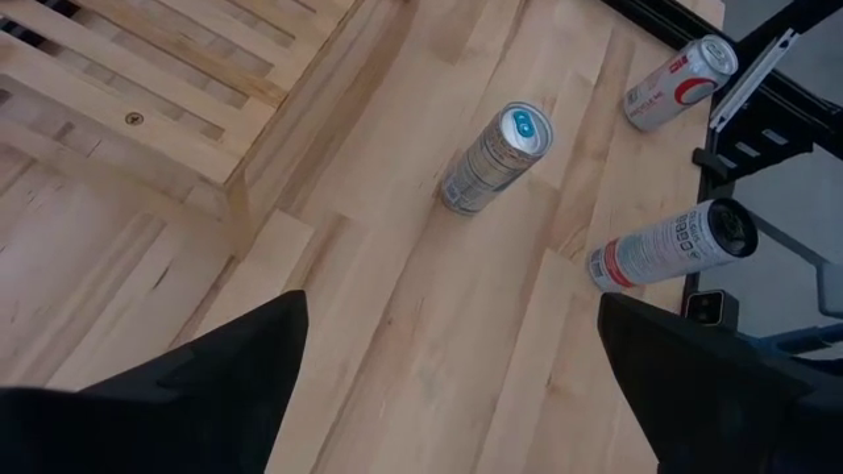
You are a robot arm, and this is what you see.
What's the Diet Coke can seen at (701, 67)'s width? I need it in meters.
approx. 0.061 m
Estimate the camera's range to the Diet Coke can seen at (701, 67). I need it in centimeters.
approx. 48.5 cm
